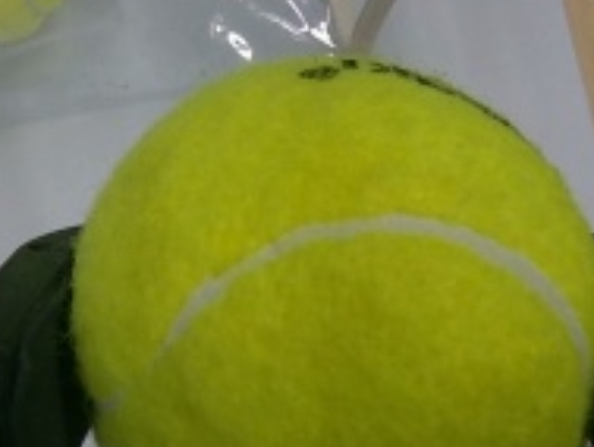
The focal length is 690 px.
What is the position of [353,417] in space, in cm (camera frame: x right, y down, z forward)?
(0.5, 1.8, 6.3)

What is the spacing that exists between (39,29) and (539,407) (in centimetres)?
25.4

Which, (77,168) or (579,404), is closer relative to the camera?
(579,404)

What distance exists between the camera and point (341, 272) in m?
0.06

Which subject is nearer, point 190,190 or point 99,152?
point 190,190

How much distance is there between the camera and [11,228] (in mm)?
255

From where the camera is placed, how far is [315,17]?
0.30 meters

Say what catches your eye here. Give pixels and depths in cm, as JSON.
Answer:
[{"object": "held tennis ball", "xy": [341, 328], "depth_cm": 6.4}]

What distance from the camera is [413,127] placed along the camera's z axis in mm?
71

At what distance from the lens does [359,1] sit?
0.30 m

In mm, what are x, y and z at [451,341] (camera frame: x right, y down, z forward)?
(14, 11, 64)

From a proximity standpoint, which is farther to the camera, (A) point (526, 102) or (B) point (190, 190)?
(A) point (526, 102)

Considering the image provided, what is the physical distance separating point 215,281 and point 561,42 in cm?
31.9

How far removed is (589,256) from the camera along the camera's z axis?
7.6 centimetres

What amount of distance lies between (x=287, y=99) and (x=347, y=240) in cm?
1.9

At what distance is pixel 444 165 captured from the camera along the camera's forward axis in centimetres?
6.9

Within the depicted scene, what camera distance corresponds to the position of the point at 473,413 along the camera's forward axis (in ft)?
0.21

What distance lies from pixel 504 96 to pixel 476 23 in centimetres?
3.7
